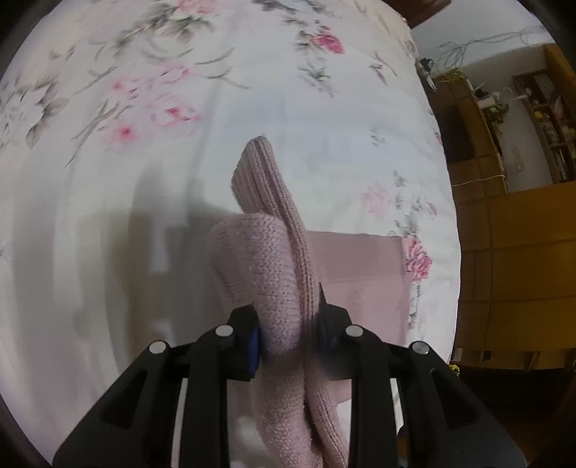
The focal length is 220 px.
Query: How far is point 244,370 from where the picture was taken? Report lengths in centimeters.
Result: 6.4 centimeters
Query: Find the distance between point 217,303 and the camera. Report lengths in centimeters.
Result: 22.4 centimeters
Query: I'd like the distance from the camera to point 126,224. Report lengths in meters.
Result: 0.179 meters
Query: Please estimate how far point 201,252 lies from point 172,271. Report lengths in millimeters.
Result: 38 millimeters
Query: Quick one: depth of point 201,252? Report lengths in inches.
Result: 8.8 inches
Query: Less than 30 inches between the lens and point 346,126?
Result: yes
